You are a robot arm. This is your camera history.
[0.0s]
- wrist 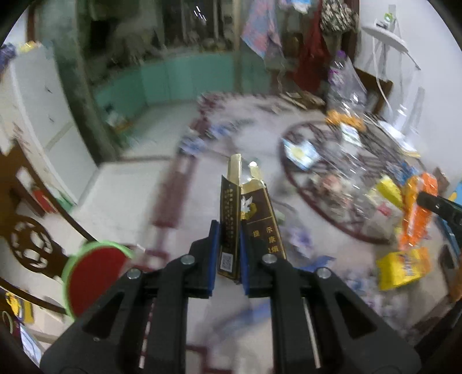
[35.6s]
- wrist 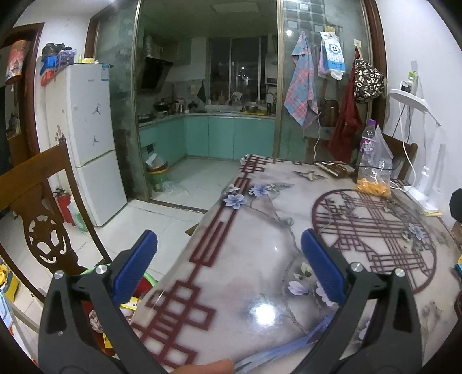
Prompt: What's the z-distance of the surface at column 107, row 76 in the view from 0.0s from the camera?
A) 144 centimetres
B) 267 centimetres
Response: A) 144 centimetres

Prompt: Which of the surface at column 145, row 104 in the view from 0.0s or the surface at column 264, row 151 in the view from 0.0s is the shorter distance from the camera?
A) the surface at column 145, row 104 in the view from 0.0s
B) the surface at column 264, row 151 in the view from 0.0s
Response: B) the surface at column 264, row 151 in the view from 0.0s

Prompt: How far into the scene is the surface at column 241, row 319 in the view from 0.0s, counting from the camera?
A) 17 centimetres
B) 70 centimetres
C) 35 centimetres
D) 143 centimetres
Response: A) 17 centimetres

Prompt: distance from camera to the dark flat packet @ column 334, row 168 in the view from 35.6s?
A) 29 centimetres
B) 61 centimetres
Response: B) 61 centimetres

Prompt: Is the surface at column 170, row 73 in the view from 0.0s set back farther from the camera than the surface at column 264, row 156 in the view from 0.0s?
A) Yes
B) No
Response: A) Yes

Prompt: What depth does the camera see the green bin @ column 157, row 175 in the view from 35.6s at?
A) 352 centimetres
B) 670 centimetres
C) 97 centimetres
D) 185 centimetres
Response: D) 185 centimetres

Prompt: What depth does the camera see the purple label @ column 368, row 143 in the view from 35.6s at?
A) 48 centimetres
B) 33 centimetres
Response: A) 48 centimetres

